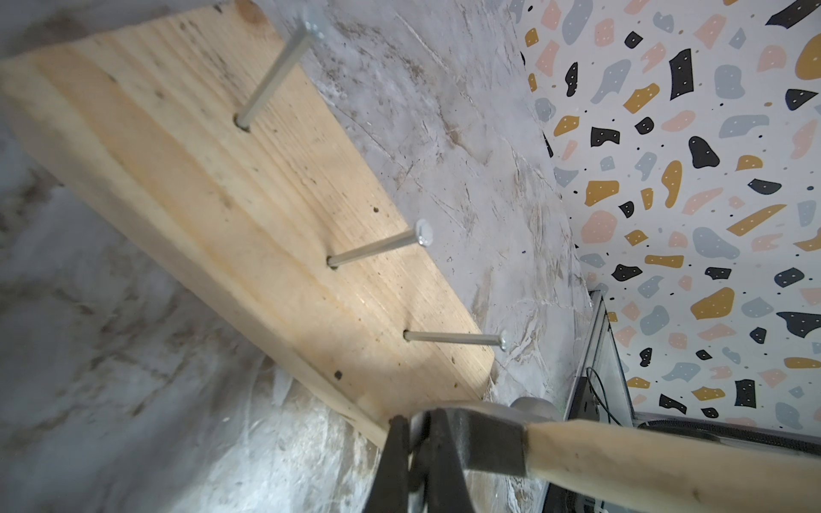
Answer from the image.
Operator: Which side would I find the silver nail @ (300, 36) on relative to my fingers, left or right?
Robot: left
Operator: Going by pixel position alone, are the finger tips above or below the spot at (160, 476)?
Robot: above
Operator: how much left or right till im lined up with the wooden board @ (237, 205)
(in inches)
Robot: left: 2.0 in
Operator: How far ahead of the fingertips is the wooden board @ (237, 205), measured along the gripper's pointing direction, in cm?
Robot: ~2.5 cm
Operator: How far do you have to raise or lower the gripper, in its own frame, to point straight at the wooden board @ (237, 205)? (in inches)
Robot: up: 2.5 in
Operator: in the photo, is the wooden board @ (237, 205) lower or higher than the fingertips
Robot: higher
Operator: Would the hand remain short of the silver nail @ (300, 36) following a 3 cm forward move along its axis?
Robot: no
